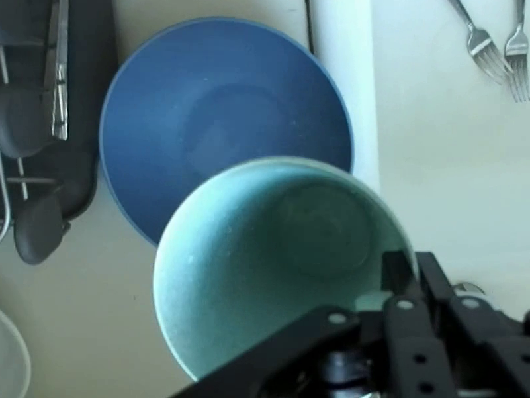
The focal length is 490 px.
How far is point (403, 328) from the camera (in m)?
0.12
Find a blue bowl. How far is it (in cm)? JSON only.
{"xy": [223, 99], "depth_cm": 37.6}
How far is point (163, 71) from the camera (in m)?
0.34
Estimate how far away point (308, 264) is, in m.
0.27
